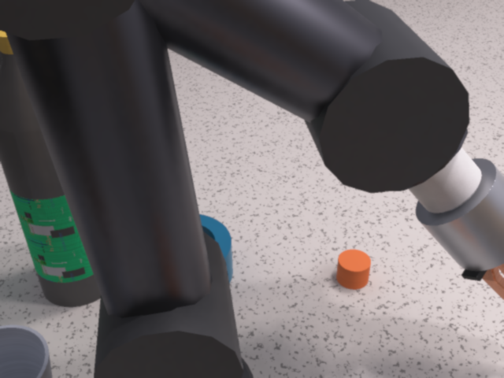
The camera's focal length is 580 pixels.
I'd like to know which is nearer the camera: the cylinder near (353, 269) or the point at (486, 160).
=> point at (486, 160)
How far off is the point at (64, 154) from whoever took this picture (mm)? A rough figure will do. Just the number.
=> 331
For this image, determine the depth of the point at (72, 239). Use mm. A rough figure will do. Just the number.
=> 610
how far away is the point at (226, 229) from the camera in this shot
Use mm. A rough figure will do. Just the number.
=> 698
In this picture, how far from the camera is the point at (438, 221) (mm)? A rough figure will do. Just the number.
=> 474
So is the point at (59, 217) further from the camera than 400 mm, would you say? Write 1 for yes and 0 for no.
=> 1
